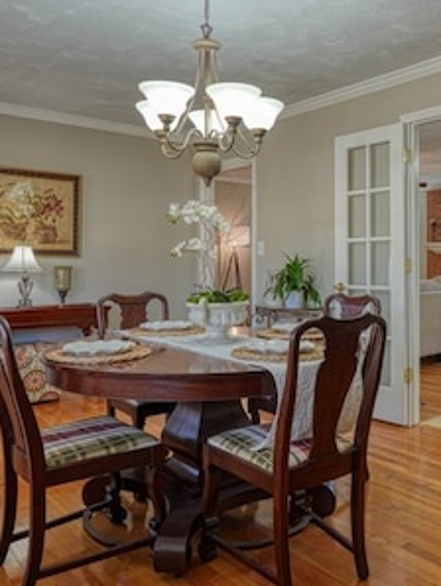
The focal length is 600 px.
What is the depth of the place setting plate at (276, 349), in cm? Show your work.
Edges: (230, 350), (322, 350)
Real size ≈ 35.3 cm
Size in pixels = 322 - 230 = 92 px
Depth = focal length * real size / size in pixels = 600 * 35.3 / 92 = 230.2 cm
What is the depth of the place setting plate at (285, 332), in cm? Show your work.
Edges: (258, 329), (322, 336)
Real size ≈ 29.8 cm
Size in pixels = sqrt((322 - 258)^2 + (336 - 329)^2) = 64 px
Depth = focal length * real size / size in pixels = 600 * 29.8 / 64 = 279.4 cm
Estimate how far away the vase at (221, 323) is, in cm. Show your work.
Edges: (186, 311), (248, 311)
Real size ≈ 27.9 cm
Size in pixels = 248 - 186 = 62 px
Depth = focal length * real size / size in pixels = 600 * 27.9 / 62 = 270.0 cm
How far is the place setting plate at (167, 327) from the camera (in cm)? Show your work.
Edges: (131, 330), (204, 330)
Real size ≈ 35.8 cm
Size in pixels = 204 - 131 = 73 px
Depth = focal length * real size / size in pixels = 600 * 35.8 / 73 = 294.2 cm
